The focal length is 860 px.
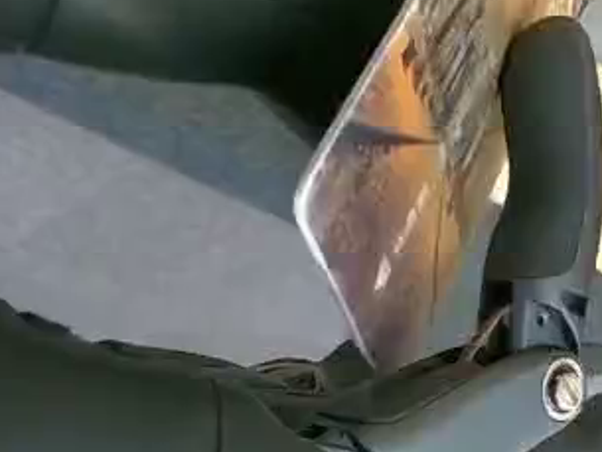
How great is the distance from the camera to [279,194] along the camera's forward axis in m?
1.624

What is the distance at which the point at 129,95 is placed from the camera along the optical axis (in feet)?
4.511

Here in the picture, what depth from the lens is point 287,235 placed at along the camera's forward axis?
5.809ft

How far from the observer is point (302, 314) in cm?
214.3

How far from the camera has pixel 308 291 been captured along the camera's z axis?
2012mm

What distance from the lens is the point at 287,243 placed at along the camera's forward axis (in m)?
1.794

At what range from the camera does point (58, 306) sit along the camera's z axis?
2113 millimetres

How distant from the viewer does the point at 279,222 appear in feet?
5.622
